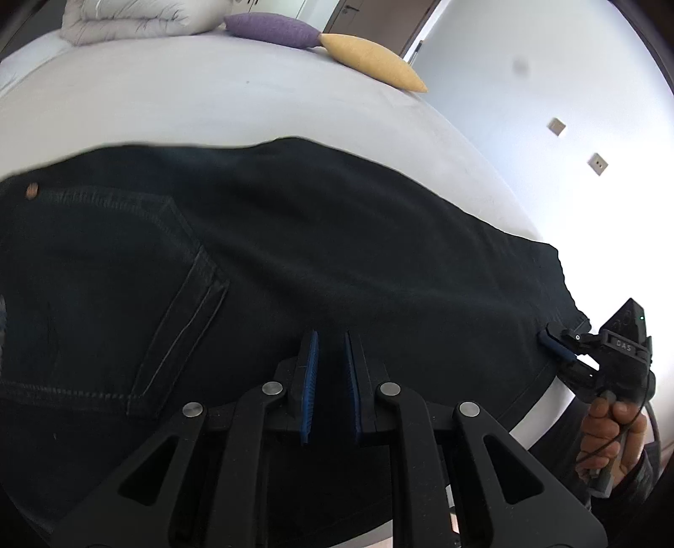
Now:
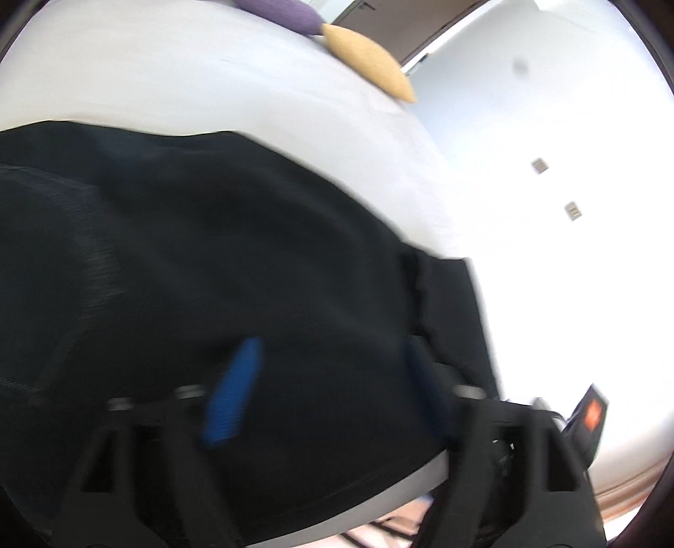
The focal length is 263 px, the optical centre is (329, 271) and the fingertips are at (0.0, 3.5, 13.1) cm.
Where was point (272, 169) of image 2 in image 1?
[337, 165]
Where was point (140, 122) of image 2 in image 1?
[202, 139]
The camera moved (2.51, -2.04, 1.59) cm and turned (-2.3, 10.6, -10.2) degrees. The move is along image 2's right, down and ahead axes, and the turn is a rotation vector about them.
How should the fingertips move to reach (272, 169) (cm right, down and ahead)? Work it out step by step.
In image 1: (337, 165)
Lens distortion: too large to triangulate
Depth by eye ≈ 19.1 cm
Right of the camera ≈ -4.5 cm
Down from the camera ≈ -8.0 cm
From the fingertips = (right, down, depth) − fingertips = (-4.5, -8.0, 19.1) − (0.0, 3.5, 13.1) = (-4.5, -11.5, 6.0) cm
Would the fingertips close on that exact spot? no
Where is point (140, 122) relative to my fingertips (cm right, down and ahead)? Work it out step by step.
In image 1: (202, 139)
Lens distortion: too large to triangulate
Depth by eye ≈ 15.8 cm
Right of the camera ≈ -16.8 cm
Down from the camera ≈ -13.2 cm
From the fingertips = (right, down, depth) − fingertips = (-16.8, -13.2, 15.8) − (0.0, 3.5, 13.1) = (-16.8, -16.7, 2.7) cm
Would the fingertips close on that exact spot? no
